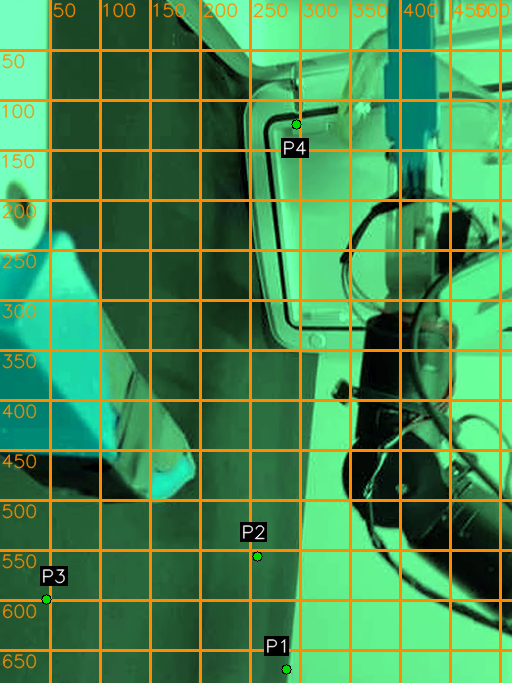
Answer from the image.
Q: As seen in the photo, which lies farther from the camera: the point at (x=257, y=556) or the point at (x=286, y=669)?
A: the point at (x=286, y=669)
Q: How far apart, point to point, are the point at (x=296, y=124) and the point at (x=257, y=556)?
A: 17.9 inches
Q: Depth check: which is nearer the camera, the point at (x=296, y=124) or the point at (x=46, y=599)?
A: the point at (x=46, y=599)
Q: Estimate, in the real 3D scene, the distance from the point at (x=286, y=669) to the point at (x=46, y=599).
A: 21.2 inches
